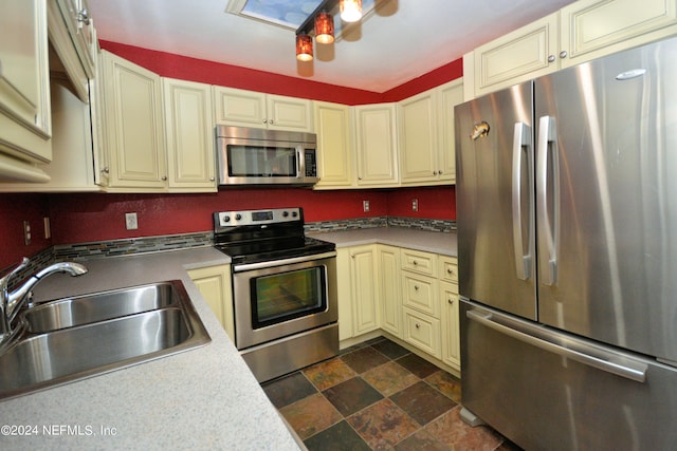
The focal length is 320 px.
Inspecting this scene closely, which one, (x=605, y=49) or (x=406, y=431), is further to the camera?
(x=406, y=431)

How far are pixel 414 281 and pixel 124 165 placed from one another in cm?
197

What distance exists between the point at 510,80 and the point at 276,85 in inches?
73.6

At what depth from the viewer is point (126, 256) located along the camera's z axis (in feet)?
7.20

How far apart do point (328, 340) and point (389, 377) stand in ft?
1.69

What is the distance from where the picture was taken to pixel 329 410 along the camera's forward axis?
1.87 m

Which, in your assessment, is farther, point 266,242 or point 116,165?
point 266,242

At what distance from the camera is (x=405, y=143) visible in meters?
2.74

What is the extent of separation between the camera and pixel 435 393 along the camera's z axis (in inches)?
77.9

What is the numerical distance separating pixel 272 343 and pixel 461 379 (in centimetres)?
119

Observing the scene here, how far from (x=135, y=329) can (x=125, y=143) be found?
1.20 metres

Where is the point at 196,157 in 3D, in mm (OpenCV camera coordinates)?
(-969, -461, 2178)

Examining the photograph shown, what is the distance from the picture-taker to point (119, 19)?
1.87 m

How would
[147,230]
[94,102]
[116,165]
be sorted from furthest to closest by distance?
1. [147,230]
2. [116,165]
3. [94,102]

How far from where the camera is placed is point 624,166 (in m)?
1.05

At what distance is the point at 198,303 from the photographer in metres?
1.17

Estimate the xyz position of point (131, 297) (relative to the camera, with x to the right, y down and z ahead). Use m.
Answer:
(-0.89, 0.31, 1.37)

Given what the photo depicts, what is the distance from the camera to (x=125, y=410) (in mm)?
598

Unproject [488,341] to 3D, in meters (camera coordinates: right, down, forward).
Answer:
(0.73, 0.57, 1.57)

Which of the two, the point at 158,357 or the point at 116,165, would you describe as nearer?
the point at 158,357

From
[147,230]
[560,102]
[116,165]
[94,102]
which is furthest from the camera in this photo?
[147,230]

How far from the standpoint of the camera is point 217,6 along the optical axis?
178cm

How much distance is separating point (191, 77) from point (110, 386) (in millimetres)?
2323
